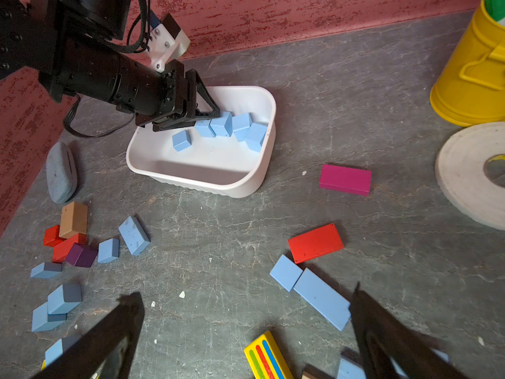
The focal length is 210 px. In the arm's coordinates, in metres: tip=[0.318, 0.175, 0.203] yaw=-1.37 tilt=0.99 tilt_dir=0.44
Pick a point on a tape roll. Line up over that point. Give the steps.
Tape roll: at (462, 170)
Spot straight below the gripper: (297, 307)
Error right in the image ~ 0.203 m
Error up in the image ~ 0.131 m
Image right, in the arm's axes = (cos(yaw), sin(yaw)) = (cos(-1.37), sin(-1.37)) = (0.199, -0.980)
Image up, in the arm's axes = (-sin(yaw), cos(yaw)) = (0.980, 0.199)
Move = error right * image right + error up * image up = 0.203 * (0.199, -0.980) + 0.131 * (0.980, 0.199) = (0.169, -0.173) m
Target = tip + move = (0.318, 0.175) + (0.169, -0.173) = (0.487, 0.002) m
Distance to move = sqrt(0.169**2 + (-0.173)**2) = 0.242 m
Lined up to begin with (within 0.02 m)? 0.242 >= 0.02, so no
